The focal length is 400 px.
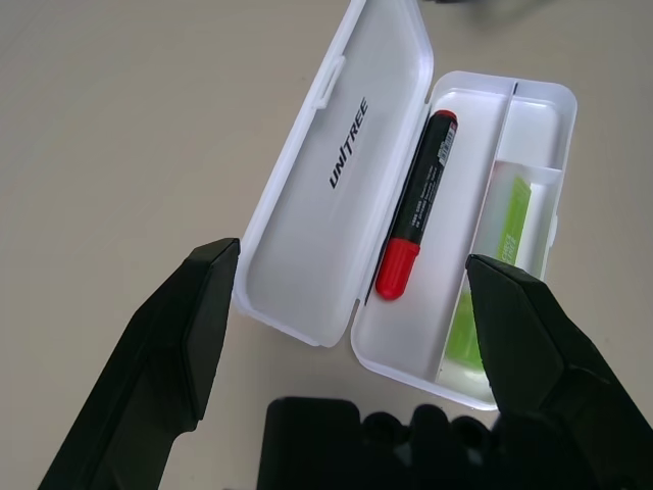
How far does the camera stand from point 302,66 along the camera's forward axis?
31.5cm

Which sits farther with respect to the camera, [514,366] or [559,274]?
[559,274]

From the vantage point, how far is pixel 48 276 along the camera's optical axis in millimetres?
286

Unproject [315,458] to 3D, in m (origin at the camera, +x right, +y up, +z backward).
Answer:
(-0.001, -0.030, -0.057)

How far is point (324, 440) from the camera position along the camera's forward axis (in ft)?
0.194

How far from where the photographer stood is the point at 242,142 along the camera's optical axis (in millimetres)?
295

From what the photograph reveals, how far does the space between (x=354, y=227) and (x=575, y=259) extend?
0.396 feet

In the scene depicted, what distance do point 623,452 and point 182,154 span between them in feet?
0.990

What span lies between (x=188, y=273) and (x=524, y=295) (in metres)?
0.078

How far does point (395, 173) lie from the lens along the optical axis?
24.6cm

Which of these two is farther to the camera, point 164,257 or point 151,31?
point 151,31

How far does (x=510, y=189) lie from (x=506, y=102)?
0.251 ft

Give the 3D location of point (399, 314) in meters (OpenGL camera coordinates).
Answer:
(0.041, -0.037, -0.222)

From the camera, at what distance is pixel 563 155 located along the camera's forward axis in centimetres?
23.5

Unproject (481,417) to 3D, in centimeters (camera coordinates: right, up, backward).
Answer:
(7.6, -8.2, -19.4)

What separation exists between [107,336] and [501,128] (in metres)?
0.281

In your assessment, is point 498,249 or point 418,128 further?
point 418,128

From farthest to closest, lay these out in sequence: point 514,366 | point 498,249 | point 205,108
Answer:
point 205,108
point 498,249
point 514,366

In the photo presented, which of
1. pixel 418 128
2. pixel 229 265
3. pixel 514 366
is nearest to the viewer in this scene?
pixel 514 366

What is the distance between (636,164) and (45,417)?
38.0 cm

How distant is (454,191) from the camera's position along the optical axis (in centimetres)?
24.5

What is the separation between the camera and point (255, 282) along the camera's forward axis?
0.536 ft

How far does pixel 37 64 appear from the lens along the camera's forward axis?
0.392 meters
